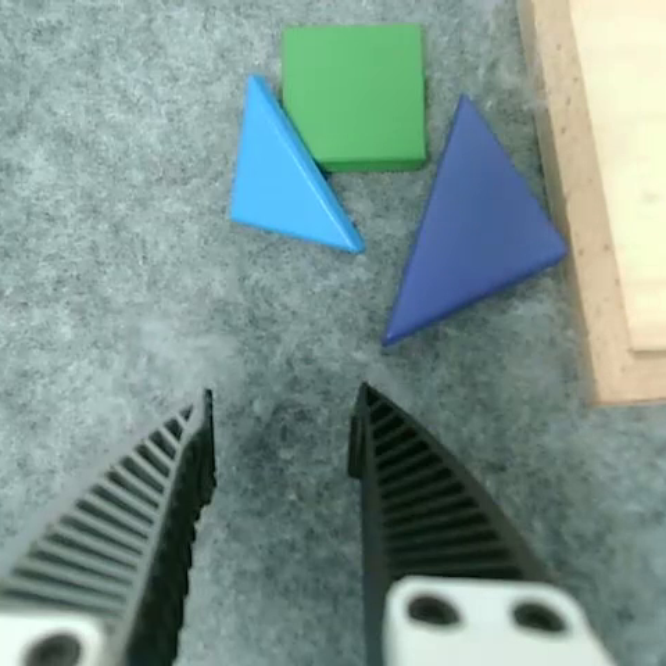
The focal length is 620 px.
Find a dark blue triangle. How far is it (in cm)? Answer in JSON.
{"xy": [475, 231], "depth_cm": 14.9}
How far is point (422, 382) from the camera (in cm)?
14.9
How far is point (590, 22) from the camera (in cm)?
16.1
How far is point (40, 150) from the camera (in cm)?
17.1
